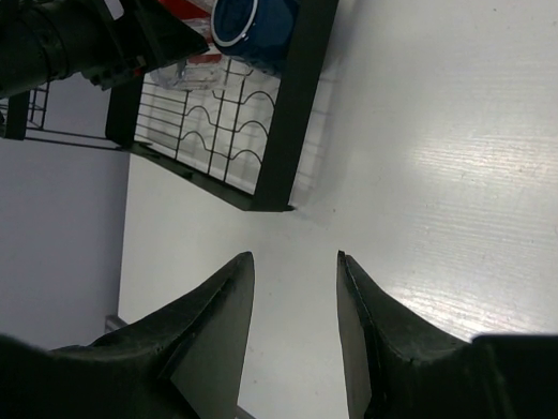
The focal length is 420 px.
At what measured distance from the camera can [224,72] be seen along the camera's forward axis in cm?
55.4

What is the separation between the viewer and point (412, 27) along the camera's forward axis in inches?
15.14

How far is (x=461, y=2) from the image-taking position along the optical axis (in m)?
0.351

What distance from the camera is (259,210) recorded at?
0.442 metres

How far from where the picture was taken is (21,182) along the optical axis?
72.7 cm

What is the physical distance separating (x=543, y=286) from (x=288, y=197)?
260 millimetres

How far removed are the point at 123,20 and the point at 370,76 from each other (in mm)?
232

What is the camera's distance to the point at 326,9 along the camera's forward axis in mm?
416

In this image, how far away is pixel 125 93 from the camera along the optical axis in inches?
27.82

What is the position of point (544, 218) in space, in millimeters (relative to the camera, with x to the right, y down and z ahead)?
(200, 6, 301)

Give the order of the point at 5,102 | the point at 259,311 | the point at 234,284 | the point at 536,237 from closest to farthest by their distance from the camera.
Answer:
the point at 234,284
the point at 536,237
the point at 5,102
the point at 259,311

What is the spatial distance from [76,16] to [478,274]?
1.285 feet

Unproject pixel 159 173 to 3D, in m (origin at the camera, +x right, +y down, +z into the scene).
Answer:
(-0.200, -0.061, 0.719)

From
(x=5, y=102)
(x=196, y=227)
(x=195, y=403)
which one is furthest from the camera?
(x=196, y=227)

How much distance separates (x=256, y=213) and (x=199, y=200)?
0.129 metres

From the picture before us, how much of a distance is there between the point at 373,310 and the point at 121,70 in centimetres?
37.1

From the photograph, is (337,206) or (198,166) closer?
(337,206)

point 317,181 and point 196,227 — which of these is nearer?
point 317,181

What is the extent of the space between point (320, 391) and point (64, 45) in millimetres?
411

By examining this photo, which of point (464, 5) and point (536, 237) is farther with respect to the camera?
point (464, 5)

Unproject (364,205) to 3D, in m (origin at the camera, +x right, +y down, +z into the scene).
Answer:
(0.087, -0.004, 0.420)

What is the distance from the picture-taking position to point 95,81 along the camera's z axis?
1.363 feet

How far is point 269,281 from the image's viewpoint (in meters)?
0.520
